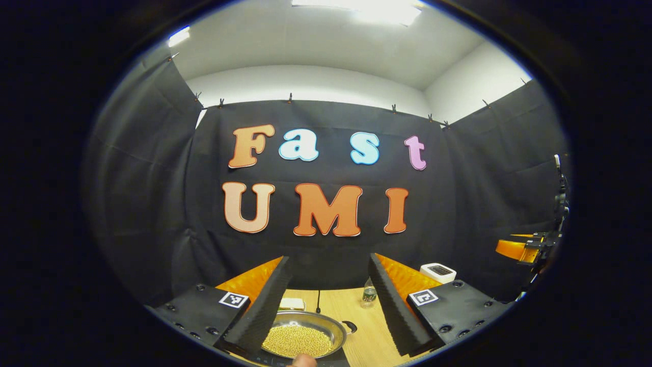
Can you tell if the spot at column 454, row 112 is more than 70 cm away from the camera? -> yes
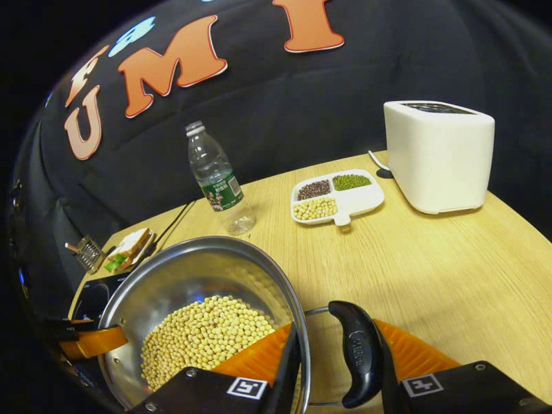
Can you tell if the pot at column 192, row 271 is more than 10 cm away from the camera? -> yes
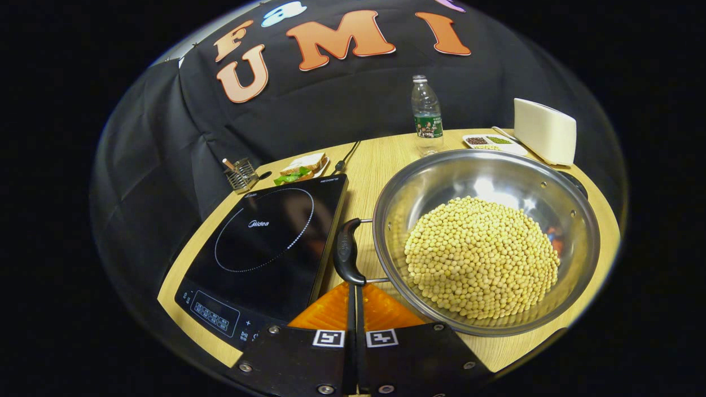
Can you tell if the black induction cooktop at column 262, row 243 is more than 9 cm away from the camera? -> yes
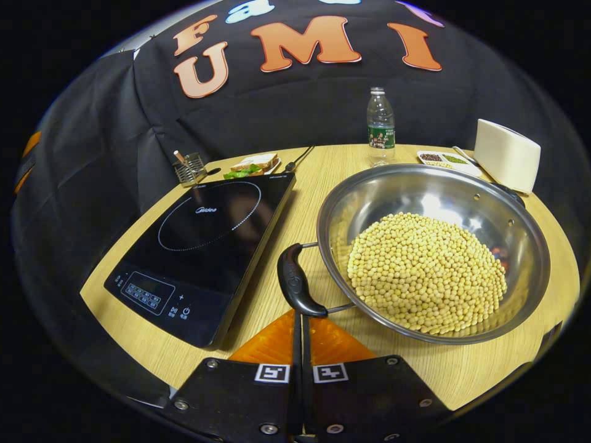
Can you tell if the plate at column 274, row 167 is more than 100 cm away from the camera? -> no
